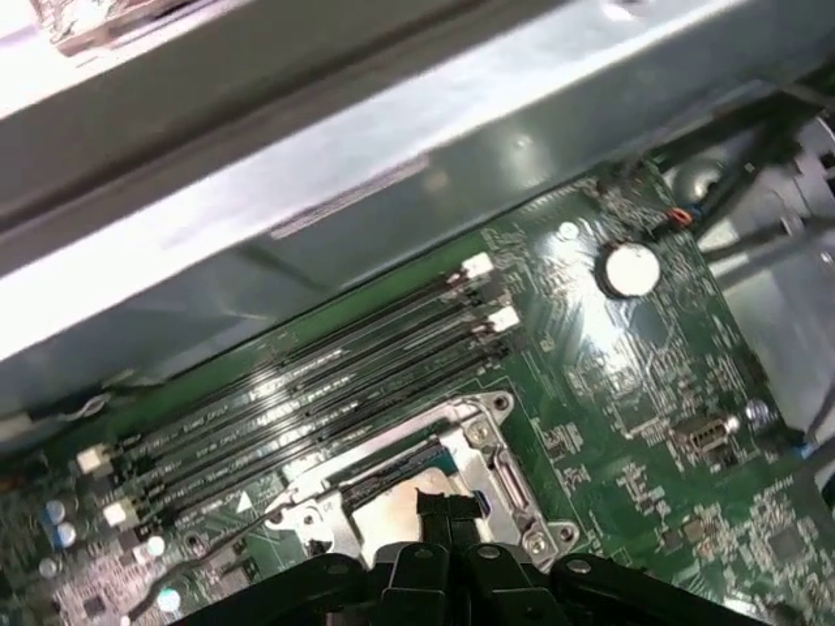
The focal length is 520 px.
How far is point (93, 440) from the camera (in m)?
0.194
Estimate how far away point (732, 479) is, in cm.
20.1
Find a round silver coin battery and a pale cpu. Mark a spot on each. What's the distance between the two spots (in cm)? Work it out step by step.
Round silver coin battery: pixel (633, 268), depth: about 19.5 cm
Pale cpu: pixel (388, 518), depth: about 18.9 cm
Gap across the image: about 13.1 cm
Depth gap = 19.5 - 18.9 = 0.6 cm
Distance = sqrt(gap across the image^2 + depth gap^2) = sqrt(13.1^2 + 0.6^2) = 13.1 cm
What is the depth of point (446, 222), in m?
0.169
